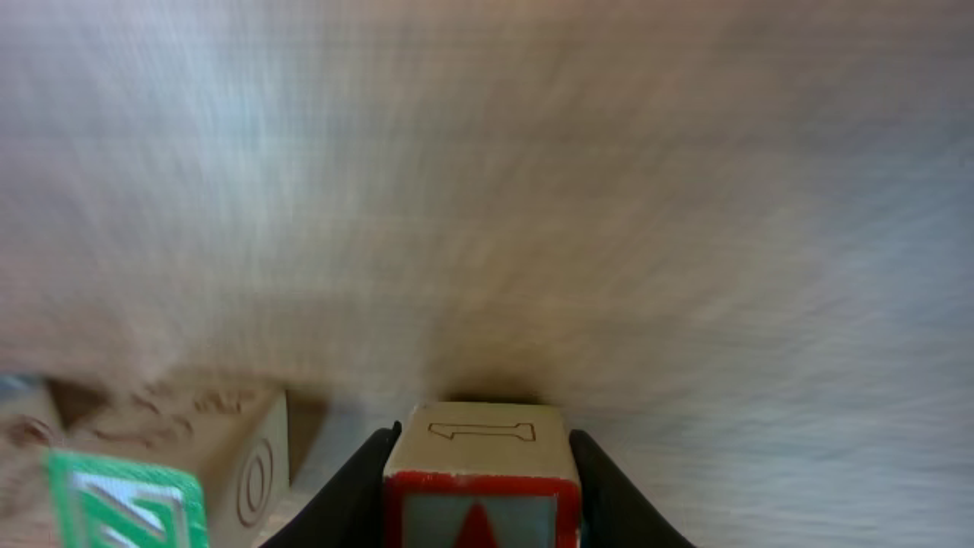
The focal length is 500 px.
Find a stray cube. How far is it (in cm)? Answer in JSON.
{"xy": [481, 489], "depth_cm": 7.1}
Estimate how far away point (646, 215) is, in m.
0.091
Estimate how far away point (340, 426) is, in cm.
11.3
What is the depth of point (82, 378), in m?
0.118
